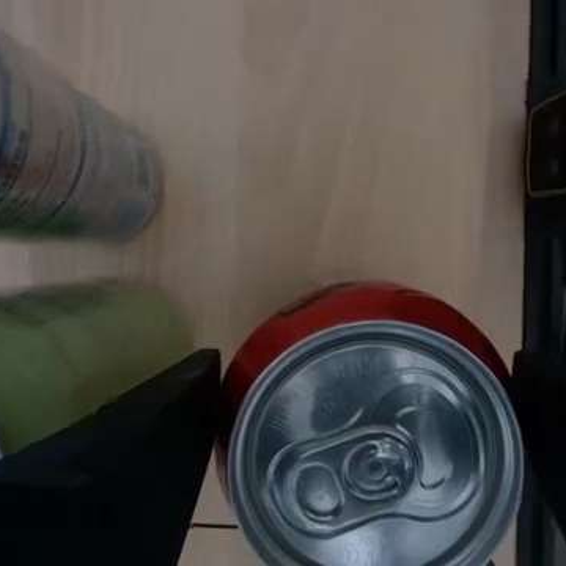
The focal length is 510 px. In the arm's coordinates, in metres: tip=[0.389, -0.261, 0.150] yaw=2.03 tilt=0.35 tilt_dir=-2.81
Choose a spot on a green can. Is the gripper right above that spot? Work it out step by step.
Green can: pixel (22, 340)
Spot straight below the gripper: (369, 376)
Gap right in the image ≈ -0.074 m
Gap up in the image ≈ 0.009 m
Image right, in the arm's axes = (cos(yaw), sin(yaw)) = (cos(2.03), sin(2.03)) = (-0.443, 0.896)
Image up, in the arm's axes = (-sin(yaw), cos(yaw)) = (-0.896, -0.443)
Move = gap right × image right + gap up × image up = -0.074 × (-0.443, 0.896) + 0.009 × (-0.896, -0.443) = (0.025, -0.070) m
Goal = tip + move = (0.389, -0.261) + (0.025, -0.070) = (0.414, -0.331) m
Distance to move = √(0.025² + (-0.070)²) = 0.074 m
Lined up (within 0.02 m)? 0.074 ≥ 0.02, so no
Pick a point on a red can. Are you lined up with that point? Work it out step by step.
Red can: pixel (365, 441)
Spot straight below the gripper: (369, 376)
Gap right in the image ≈ -0.003 m
Gap up in the image ≈ -0.010 m
Image right, in the arm's axes = (cos(yaw), sin(yaw)) = (cos(2.03), sin(2.03)) = (-0.443, 0.896)
Image up, in the arm's axes = (-sin(yaw), cos(yaw)) = (-0.896, -0.443)
Move = gap right × image right + gap up × image up = -0.003 × (-0.443, 0.896) + (-0.010) × (-0.896, -0.443) = (0.010, 0.002) m
Goal = tip + move = (0.389, -0.261) + (0.010, 0.002) = (0.399, -0.259) m
Distance to move = √(0.010² + 0.002²) = 0.010 m
Lined up (within 0.02 m)? 0.010 < 0.02, so yes
